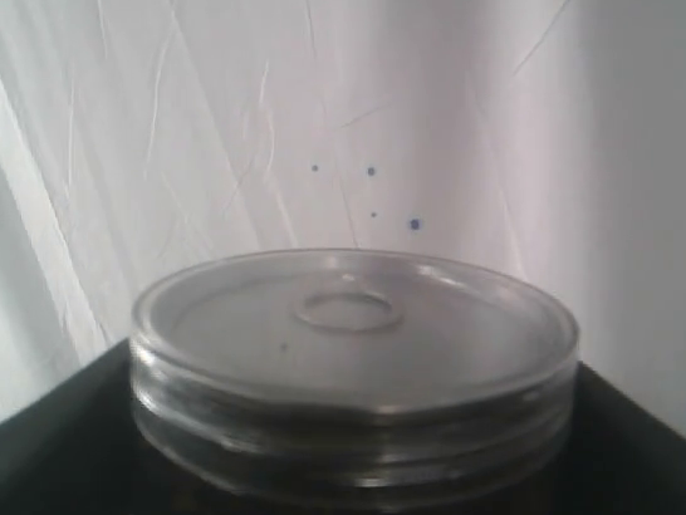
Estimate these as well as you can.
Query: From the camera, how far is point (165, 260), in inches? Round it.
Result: 27 inches.
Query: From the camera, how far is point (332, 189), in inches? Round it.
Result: 22 inches.
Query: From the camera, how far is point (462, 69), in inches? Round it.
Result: 19 inches.
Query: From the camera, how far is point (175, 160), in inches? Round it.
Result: 25 inches.
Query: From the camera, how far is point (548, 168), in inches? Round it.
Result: 19 inches.
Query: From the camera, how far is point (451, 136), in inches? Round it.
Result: 20 inches.
